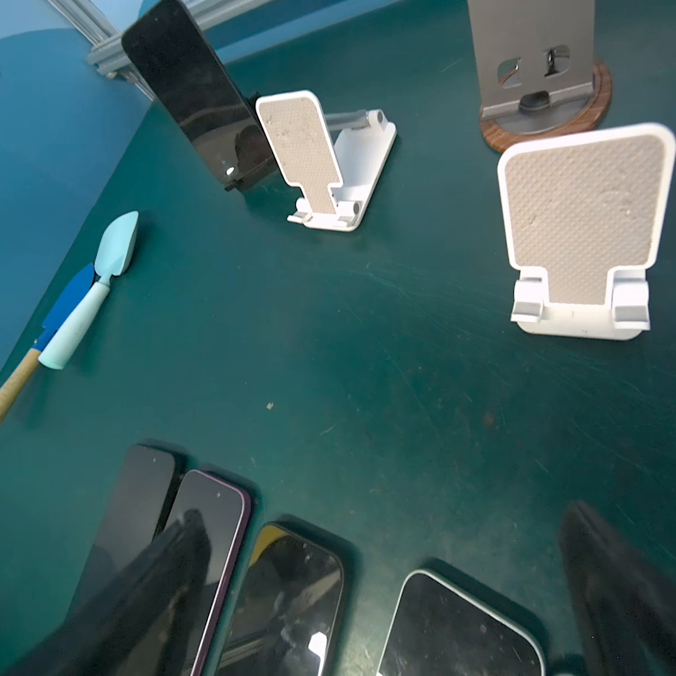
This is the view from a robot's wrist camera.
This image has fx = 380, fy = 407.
Along the direction of approach, how far does the white phone stand at (334, 172) lie ahead of the tips in centimetres? Digits only.
25.4
In a straight line, how far is the dark phone at (281, 632) from the fingertips in centimetres? Digits only.
18.3
sideways move needed to align with the white phone stand at (334, 172) in centimetres?
left 2.9
